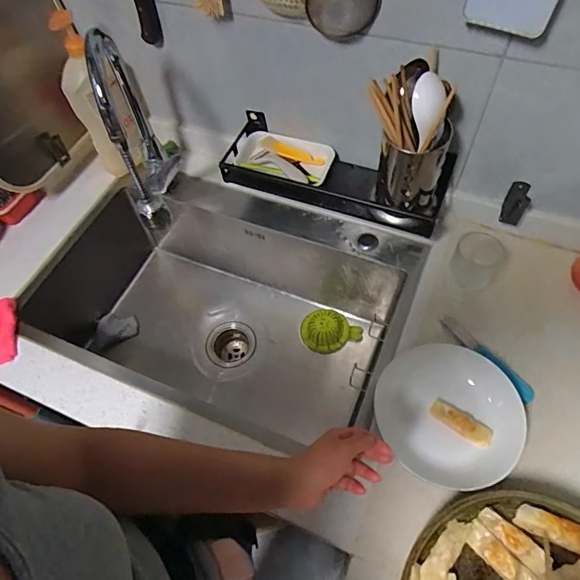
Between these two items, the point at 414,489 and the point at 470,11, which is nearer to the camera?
the point at 470,11

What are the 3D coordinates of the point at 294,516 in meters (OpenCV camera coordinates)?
(0.006, 0.302, 0.580)

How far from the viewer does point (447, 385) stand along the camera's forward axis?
0.626m

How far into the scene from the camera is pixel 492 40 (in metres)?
0.550

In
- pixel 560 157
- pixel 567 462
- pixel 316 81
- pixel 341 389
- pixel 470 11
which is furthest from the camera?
pixel 341 389

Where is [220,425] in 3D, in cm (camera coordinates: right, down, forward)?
(-10.6, 20.7, 66.4)

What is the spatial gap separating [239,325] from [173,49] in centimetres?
55.5

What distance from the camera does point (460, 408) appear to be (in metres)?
0.620

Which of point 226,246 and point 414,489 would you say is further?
point 226,246

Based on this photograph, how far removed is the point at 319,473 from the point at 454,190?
0.550 metres

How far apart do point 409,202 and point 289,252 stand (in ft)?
0.881

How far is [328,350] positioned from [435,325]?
0.854 ft

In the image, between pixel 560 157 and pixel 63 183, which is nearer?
pixel 560 157

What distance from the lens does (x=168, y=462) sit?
437 mm

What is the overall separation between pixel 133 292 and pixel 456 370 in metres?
0.713

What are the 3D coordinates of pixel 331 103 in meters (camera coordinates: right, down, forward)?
(0.073, -0.327, 0.764)

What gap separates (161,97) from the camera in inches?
35.45

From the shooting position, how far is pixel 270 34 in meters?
0.669

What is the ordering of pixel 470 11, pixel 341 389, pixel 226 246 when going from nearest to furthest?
pixel 470 11
pixel 341 389
pixel 226 246

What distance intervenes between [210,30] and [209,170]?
26.4 centimetres

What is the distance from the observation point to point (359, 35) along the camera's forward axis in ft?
2.060

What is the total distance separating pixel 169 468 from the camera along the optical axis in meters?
0.435

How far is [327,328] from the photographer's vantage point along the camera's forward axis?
0.915 m
